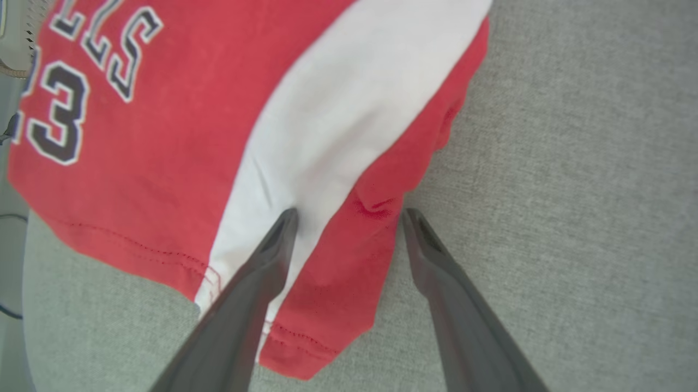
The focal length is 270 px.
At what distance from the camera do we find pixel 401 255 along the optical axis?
10.7 centimetres

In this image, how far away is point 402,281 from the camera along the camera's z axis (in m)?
0.107

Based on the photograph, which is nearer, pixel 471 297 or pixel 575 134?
pixel 471 297

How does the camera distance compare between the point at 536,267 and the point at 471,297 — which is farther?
the point at 536,267

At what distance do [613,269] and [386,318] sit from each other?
88 millimetres

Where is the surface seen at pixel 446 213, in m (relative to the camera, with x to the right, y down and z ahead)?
(0.039, 0.010, 0.103)

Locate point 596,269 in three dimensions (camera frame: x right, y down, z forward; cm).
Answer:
(9.3, 3.0, 9.6)

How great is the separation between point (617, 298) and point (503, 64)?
0.098 m

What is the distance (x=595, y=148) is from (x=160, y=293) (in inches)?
7.95

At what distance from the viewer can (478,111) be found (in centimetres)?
10.0

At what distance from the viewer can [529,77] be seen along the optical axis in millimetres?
97

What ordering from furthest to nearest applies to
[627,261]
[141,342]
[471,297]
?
[141,342] → [627,261] → [471,297]

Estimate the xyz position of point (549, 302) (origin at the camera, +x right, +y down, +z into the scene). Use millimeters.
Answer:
(77, 44, 99)

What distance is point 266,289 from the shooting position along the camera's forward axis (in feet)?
0.248

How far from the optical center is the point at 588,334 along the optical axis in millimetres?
97

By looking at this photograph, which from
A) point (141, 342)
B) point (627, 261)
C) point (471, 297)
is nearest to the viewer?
point (471, 297)

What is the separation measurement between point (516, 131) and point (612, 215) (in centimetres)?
4.7

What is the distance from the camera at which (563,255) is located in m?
0.097

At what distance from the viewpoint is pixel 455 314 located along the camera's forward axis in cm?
6.5

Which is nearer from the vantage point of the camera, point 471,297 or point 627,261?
point 471,297

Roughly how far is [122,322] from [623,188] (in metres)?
0.239

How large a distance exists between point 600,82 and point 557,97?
0.054 feet

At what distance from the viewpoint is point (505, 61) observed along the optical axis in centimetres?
9.9
